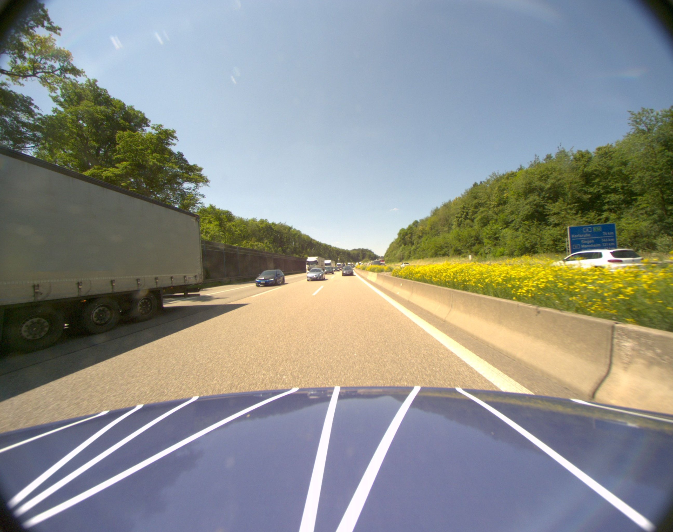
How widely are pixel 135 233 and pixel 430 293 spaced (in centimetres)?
928

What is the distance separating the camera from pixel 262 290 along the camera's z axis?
17.7m

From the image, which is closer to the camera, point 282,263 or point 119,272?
point 119,272

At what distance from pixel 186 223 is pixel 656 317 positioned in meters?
12.0

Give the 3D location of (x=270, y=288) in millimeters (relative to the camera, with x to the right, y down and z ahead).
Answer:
(-5403, 1626, 19104)

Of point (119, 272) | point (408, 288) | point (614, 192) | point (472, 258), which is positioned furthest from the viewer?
point (472, 258)

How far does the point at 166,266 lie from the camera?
27.5ft

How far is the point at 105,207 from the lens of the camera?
6.38 meters

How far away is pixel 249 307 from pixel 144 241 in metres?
4.39

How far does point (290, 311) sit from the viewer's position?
29.8ft

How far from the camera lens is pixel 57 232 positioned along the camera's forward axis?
5.27m

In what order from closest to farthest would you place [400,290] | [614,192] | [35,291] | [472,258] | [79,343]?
1. [35,291]
2. [79,343]
3. [400,290]
4. [614,192]
5. [472,258]

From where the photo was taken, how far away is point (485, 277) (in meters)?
5.67

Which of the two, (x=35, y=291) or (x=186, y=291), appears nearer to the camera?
(x=35, y=291)

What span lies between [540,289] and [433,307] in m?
3.41

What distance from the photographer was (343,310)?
889cm

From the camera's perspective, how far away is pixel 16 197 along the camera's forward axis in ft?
15.3

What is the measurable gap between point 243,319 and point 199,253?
4412mm

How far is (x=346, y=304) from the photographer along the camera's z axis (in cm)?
1007

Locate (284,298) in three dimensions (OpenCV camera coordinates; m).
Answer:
(-2.84, 1.62, 12.70)

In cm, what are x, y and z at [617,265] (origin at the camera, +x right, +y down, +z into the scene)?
(1411, -16, 1192)

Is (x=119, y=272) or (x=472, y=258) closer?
(x=119, y=272)

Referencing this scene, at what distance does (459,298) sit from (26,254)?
9.20m
